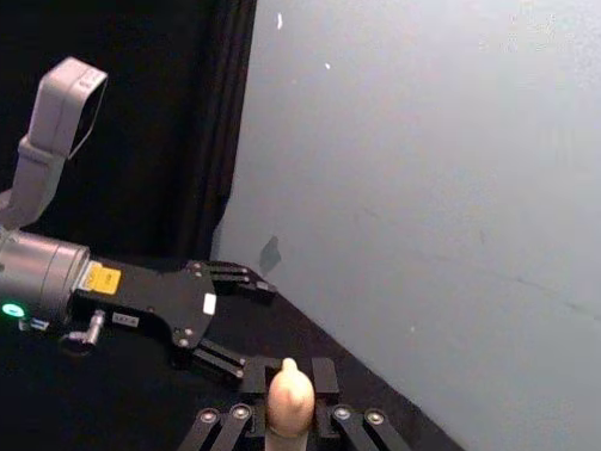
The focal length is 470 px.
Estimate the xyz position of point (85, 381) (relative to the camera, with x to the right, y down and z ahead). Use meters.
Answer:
(-0.204, 0.148, 0.431)

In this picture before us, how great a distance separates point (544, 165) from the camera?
436 millimetres

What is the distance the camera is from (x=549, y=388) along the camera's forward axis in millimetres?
420

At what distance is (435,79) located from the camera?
1.784 feet

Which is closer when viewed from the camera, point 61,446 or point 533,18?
point 61,446

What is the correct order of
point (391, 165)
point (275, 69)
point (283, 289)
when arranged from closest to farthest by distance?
point (391, 165), point (283, 289), point (275, 69)

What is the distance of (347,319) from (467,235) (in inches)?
8.47

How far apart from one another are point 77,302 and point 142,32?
0.700 m

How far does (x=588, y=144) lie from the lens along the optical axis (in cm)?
40.7

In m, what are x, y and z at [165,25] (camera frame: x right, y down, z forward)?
(-0.256, -0.380, 0.872)

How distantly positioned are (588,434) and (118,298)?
0.382 meters

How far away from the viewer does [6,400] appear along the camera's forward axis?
0.380 metres

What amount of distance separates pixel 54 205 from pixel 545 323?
80.5 centimetres

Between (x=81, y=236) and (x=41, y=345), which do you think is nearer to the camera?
(x=41, y=345)

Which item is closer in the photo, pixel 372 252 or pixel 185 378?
pixel 185 378

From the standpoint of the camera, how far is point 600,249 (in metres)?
0.394

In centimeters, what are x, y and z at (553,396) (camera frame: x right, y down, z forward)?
(21.6, 14.7, 41.6)

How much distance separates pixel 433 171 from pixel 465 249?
9.8 centimetres

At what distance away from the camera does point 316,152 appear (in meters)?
0.727

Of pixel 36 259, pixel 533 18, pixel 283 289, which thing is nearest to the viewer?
pixel 36 259

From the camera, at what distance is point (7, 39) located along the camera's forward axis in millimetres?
742

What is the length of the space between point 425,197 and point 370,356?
21.1 centimetres

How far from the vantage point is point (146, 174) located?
924 millimetres
